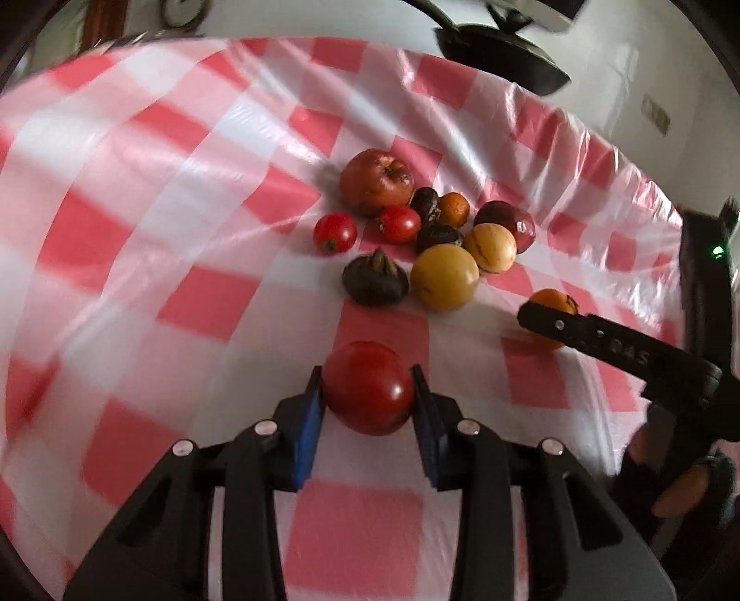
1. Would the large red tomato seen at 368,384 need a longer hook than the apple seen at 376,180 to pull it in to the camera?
No
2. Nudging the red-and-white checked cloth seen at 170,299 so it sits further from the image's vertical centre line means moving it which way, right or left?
Left
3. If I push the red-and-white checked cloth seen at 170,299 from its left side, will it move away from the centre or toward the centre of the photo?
Toward the centre
